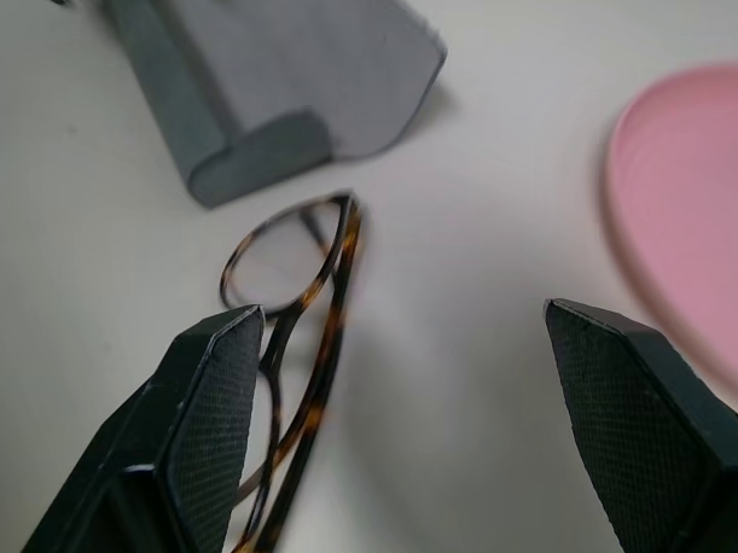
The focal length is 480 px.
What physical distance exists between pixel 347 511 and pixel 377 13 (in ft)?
0.774

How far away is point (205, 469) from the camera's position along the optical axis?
67mm

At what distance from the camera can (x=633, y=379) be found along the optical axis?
7.0 cm

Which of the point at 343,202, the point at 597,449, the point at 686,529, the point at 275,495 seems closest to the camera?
the point at 686,529

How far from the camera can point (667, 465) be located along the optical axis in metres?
0.063

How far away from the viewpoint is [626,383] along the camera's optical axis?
0.072 metres

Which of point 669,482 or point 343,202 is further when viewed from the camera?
point 343,202

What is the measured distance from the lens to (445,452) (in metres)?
0.145

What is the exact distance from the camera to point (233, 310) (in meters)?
0.093

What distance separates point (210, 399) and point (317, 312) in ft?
0.316

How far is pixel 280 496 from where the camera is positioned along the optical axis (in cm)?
13.6

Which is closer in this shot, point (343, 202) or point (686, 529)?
point (686, 529)

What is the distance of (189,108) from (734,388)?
221 millimetres

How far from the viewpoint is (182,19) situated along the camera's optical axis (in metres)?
0.234

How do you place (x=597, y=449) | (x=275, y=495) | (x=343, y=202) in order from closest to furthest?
(x=597, y=449) → (x=275, y=495) → (x=343, y=202)

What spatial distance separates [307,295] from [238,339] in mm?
84

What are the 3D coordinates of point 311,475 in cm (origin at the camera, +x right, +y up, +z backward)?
(-1.7, -5.9, -14.1)

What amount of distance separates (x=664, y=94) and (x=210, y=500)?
0.849ft

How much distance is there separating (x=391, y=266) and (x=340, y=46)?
12.8 cm

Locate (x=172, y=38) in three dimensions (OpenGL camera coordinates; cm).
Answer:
(-8.6, 10.4, -20.5)

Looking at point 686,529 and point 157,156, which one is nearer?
point 686,529

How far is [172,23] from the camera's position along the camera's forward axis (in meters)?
0.217

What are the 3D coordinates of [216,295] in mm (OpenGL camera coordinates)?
(-53, -7, -167)
